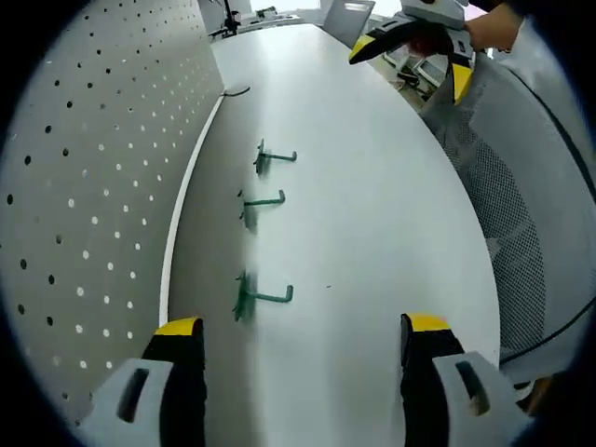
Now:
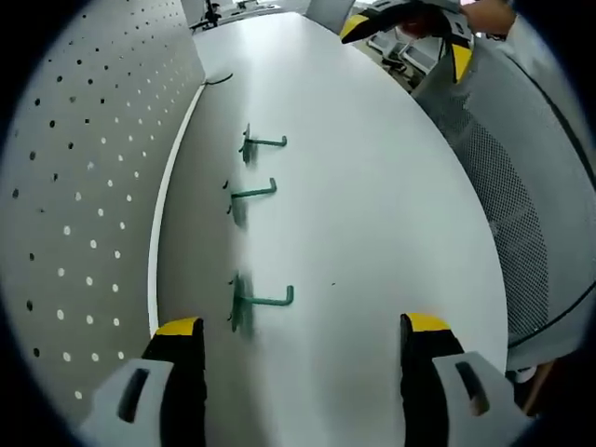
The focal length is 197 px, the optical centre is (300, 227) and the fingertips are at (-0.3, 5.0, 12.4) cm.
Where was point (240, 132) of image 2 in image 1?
[255, 146]
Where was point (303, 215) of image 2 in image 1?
[307, 224]
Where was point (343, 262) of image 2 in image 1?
[341, 267]
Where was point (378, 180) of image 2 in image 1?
[379, 194]
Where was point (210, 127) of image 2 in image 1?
[227, 139]
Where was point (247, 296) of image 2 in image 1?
[252, 291]
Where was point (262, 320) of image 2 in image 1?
[263, 314]
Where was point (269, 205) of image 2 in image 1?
[278, 213]
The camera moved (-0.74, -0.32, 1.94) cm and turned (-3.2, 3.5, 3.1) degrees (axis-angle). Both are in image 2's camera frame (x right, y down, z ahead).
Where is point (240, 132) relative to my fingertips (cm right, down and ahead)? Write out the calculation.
Match in image 1: (255, 146)
Lens distortion: too large to triangulate
Depth by eye ≈ 20.4 cm
Right of the camera ≈ -6.9 cm
Down from the camera ≈ -11.1 cm
Offset = (right, down, depth) − fingertips = (-6.9, -11.1, 20.4) − (-0.3, 5.0, 12.4) = (-6.6, -16.1, 8.0) cm
Would the fingertips close on that exact spot? no
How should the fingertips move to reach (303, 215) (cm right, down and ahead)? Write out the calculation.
Match in image 1: (307, 224)
Lens distortion: small
Corrected for the turn = (307, 224) rotated by (3.2, -3.5, -3.1) degrees = (294, 213)
Shift in x = 294 − 303 = -9 px, too small to triangulate
Depth by eye ≈ 16.0 cm
Right of the camera = (x − centre x) × depth / focal length = (303 − 300) × 16.0 / 197 = 0.2 cm
Down from the camera = (y − centre y) × depth / focal length = (215 − 227) × 16.0 / 197 = -1.0 cm
Offset = (right, down, depth) − fingertips = (0.2, -1.0, 16.0) − (-0.3, 5.0, 12.4) = (0.5, -6.0, 3.6) cm
Would the fingertips close on that exact spot? no
